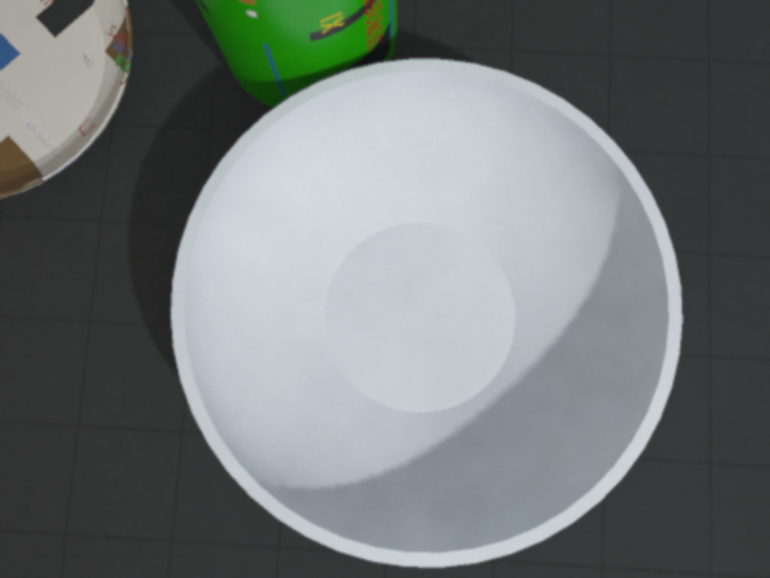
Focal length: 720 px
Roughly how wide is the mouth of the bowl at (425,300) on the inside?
About 164 millimetres.
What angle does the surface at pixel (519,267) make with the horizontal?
About 28°.
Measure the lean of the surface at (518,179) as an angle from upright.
About 48°.
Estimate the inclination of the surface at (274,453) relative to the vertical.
About 33°.
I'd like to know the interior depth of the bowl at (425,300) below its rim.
About 51 millimetres.
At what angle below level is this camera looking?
About 82°.
